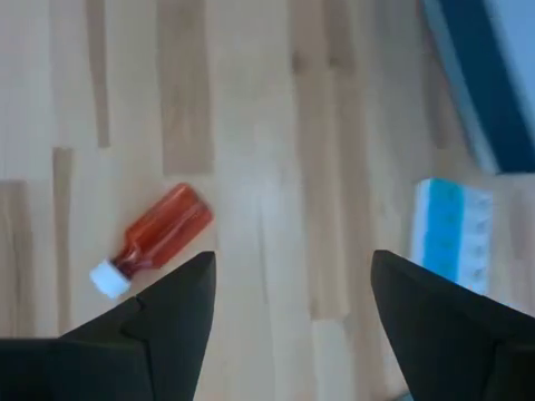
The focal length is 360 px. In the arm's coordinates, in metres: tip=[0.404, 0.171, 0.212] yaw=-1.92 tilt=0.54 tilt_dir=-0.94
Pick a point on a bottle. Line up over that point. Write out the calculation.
Bottle: at (153, 241)
Going straight down, the gripper lands at: (191, 243)
Offset right in the image ≈ -0.034 m
Offset up in the image ≈ 0.003 m
Image right, in the arm's axes = (cos(yaw), sin(yaw)) = (cos(-1.92), sin(-1.92)) = (-0.342, -0.940)
Image up, in the arm's axes = (-sin(yaw), cos(yaw)) = (0.940, -0.342)
Move = offset right × image right + offset up × image up = -0.034 × (-0.342, -0.940) + 0.003 × (0.940, -0.342) = (0.014, 0.031) m
Goal = tip + move = (0.404, 0.171) + (0.014, 0.031) = (0.418, 0.202) m
Distance to move = √(0.014² + 0.031²) = 0.034 m
Lined up before the move (within 0.02 m)? 0.034 ≥ 0.02, so no
